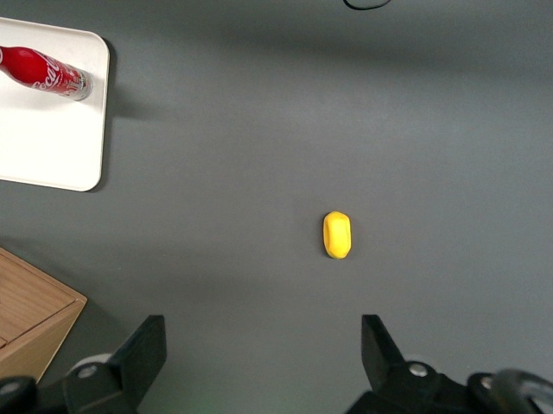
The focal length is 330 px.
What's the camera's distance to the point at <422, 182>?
59.1cm or so.

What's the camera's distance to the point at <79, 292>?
61.6cm or so.

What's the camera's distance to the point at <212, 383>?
64.4cm or so.

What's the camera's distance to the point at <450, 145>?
58.3cm or so.

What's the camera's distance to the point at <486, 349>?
64.0cm or so.

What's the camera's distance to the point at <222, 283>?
61.5cm or so.

